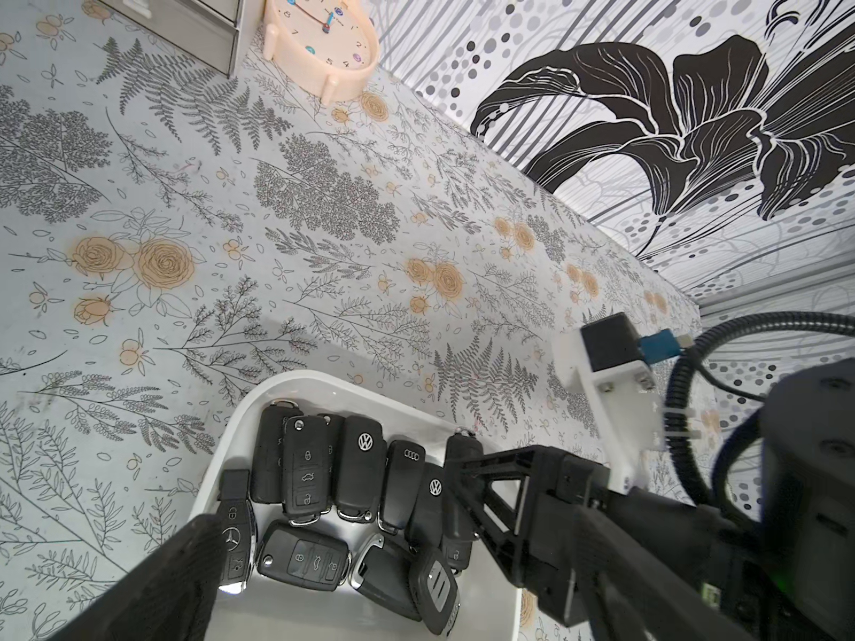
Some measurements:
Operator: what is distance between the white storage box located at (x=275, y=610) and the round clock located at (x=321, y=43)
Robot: 49.4 cm
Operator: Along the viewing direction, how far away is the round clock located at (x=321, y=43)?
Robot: 39.0 cm
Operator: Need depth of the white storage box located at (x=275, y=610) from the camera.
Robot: 25.6 cm
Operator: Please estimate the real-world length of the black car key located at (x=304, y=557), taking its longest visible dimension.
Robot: 6.8 cm
